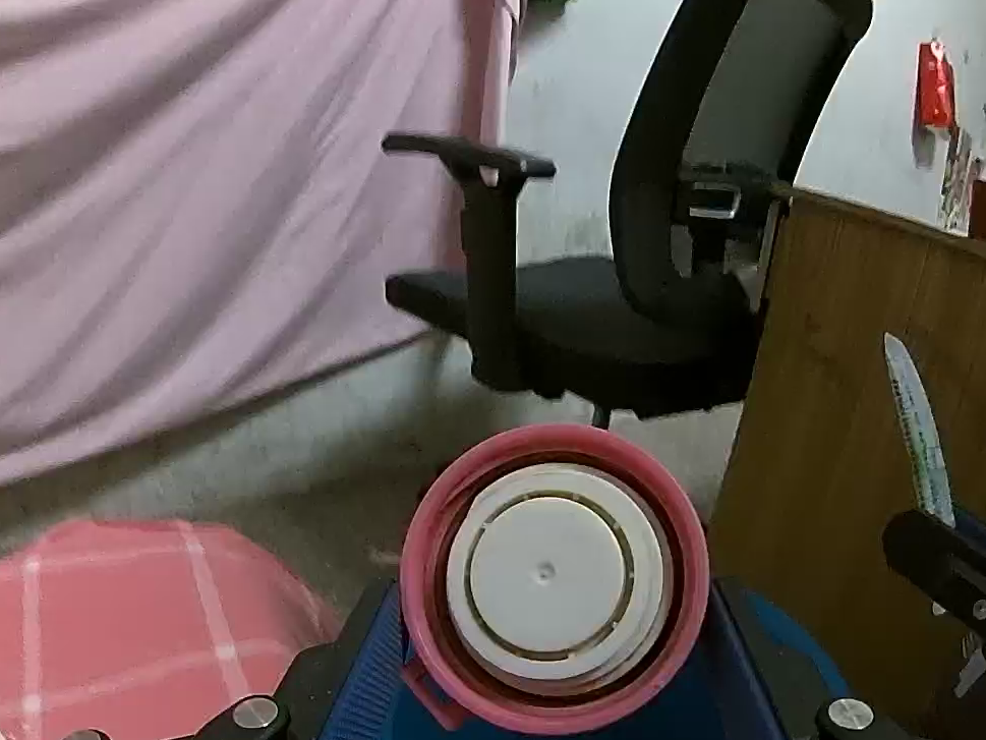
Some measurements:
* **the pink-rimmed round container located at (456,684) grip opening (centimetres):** 6
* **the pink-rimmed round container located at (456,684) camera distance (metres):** 0.11
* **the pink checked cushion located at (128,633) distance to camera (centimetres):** 24
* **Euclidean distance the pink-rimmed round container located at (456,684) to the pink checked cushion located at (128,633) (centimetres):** 24
